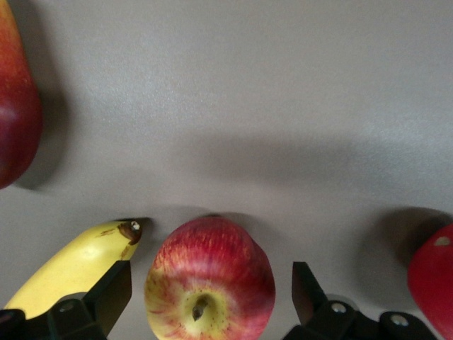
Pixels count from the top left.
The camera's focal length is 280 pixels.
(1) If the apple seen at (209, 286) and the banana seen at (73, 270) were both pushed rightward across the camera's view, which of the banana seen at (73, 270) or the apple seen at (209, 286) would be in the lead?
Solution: the apple
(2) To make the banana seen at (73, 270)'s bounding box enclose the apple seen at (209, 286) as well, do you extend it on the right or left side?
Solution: right
